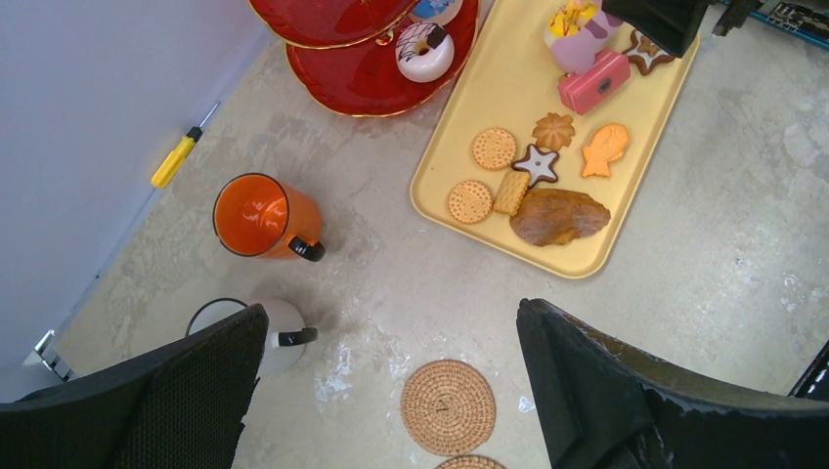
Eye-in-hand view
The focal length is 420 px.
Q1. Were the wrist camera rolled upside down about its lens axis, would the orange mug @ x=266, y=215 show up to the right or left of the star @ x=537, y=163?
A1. Right

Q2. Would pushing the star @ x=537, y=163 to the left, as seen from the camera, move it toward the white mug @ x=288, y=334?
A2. Yes

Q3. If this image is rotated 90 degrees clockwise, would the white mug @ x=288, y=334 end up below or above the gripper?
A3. Above

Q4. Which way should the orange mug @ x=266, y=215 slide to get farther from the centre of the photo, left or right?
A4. Left

